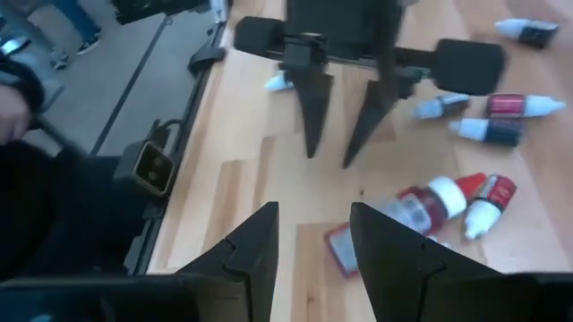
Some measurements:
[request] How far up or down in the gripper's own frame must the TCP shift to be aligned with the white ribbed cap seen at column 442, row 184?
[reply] 2.8 cm down.
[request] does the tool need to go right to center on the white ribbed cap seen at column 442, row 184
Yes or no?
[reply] Yes.
